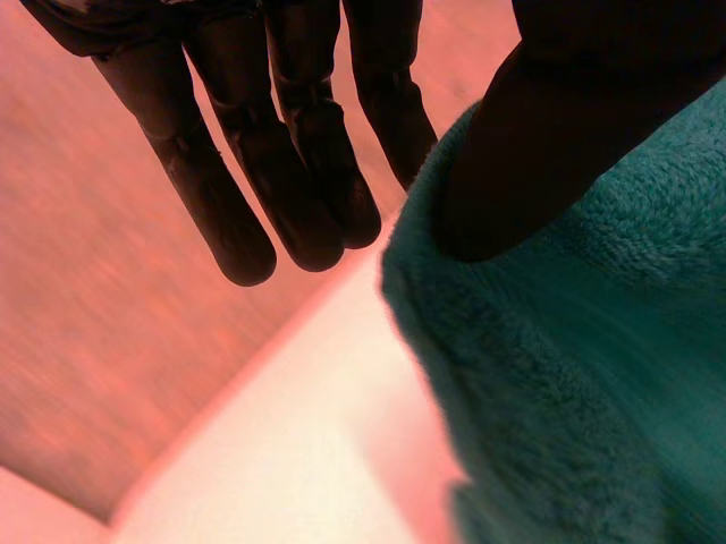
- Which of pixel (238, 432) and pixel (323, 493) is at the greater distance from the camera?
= pixel (238, 432)
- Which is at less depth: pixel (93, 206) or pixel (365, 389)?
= pixel (365, 389)
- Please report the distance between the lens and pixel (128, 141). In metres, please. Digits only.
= 0.528
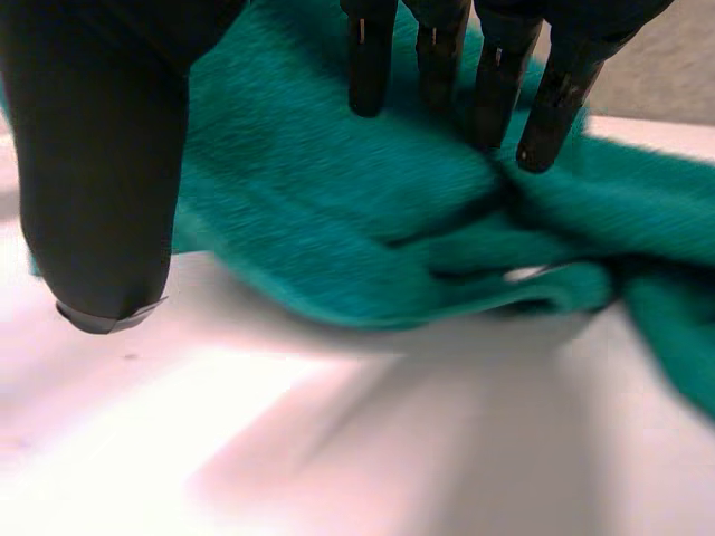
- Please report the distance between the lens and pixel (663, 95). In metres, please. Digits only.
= 0.576
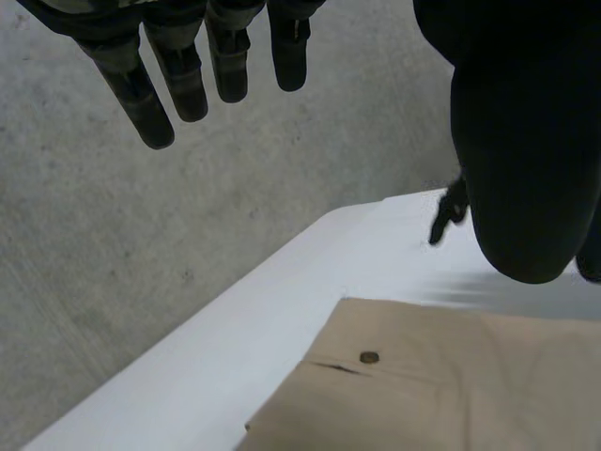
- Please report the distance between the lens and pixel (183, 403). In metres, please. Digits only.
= 0.452
